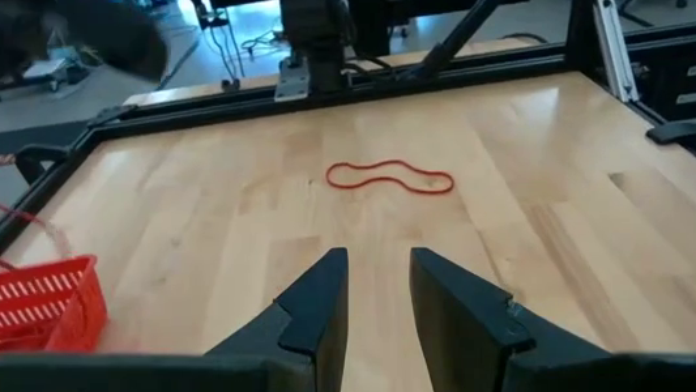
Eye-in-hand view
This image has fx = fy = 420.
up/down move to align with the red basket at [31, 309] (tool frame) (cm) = down: 14.7
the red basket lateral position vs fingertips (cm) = left: 26.7
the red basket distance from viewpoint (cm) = 34.6
